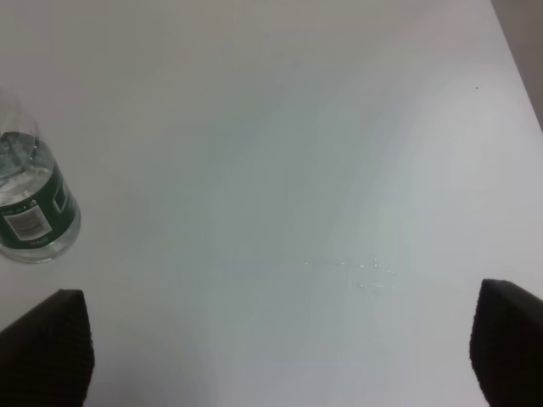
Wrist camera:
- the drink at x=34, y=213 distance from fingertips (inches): 10.0
